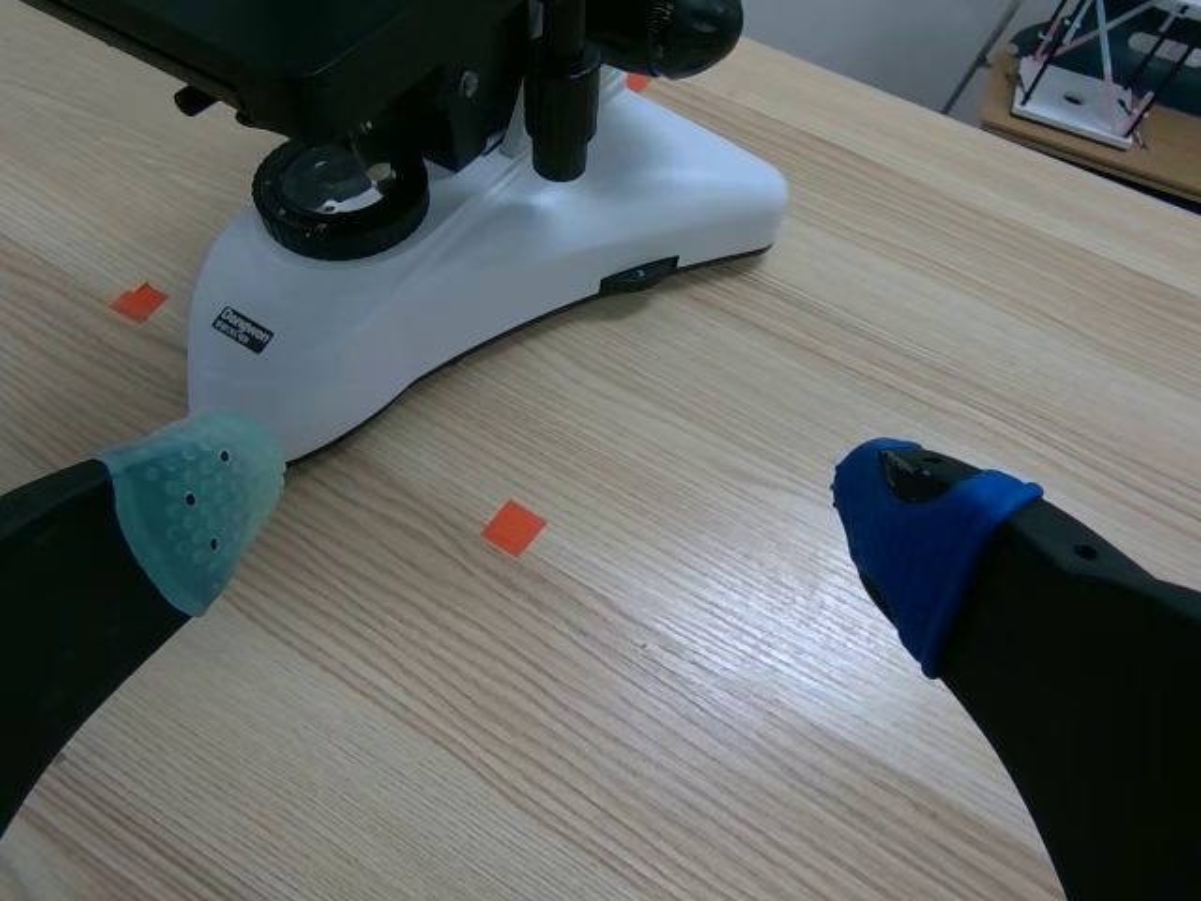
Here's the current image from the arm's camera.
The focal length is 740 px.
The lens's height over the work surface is 28.2 cm.
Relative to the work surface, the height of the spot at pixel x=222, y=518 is 18.4 cm.
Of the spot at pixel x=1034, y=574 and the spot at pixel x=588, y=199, the spot at pixel x=1034, y=574 is higher.
